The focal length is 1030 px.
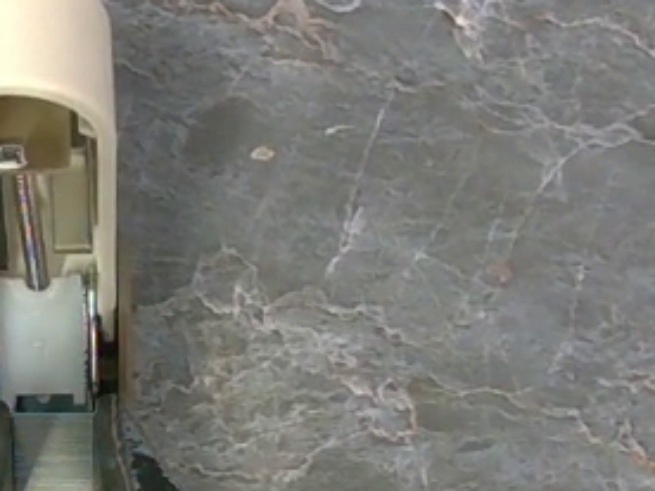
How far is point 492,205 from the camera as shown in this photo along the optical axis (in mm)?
182

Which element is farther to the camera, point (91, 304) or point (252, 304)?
point (252, 304)

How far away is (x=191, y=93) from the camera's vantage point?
6.65 inches

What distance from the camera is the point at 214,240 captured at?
0.563 feet

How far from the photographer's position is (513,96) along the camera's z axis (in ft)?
0.59

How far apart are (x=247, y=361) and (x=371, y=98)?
48mm

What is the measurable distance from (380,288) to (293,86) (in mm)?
36

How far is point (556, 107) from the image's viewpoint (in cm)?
18.3

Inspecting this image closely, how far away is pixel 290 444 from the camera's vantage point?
0.18 m

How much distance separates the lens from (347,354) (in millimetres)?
178

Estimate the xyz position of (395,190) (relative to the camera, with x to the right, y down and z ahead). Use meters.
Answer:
(0.010, -0.009, 0.178)

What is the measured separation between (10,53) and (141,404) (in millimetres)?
86

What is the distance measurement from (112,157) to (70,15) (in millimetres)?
17

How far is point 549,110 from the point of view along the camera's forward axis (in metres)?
0.18

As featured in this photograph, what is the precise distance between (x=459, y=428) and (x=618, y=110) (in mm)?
58

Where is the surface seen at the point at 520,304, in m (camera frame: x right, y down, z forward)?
(0.031, 0.010, 0.184)

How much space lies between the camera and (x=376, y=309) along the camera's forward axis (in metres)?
0.18

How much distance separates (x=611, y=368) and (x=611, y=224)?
2.4 centimetres

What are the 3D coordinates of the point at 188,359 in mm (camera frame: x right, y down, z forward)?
(-23, 19, 172)
